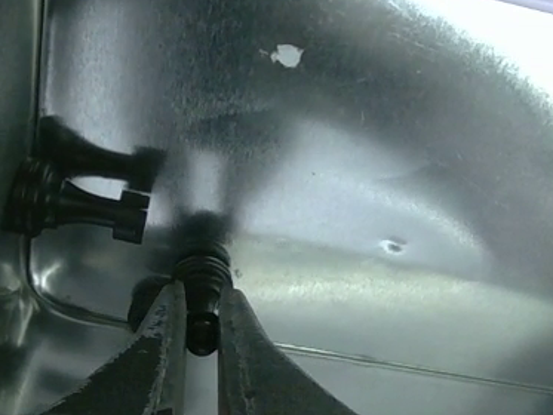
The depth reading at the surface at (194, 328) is 14.2 cm.
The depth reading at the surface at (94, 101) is 13.3 cm.
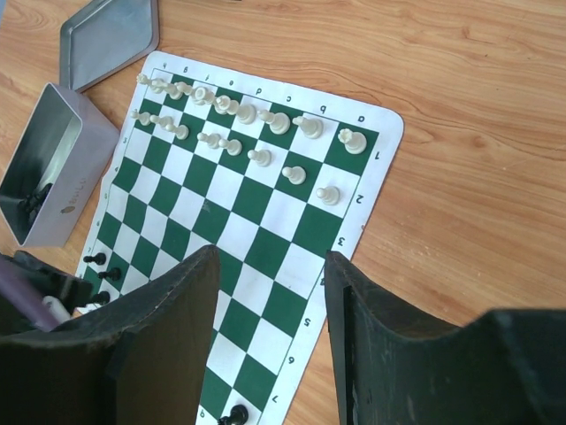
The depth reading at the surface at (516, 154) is 25.2 cm.
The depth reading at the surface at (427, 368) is 4.8 cm.
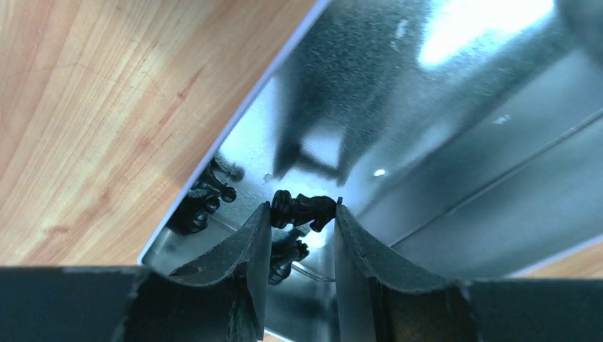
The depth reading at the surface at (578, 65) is 11.2 cm.
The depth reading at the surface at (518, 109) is 12.5 cm.
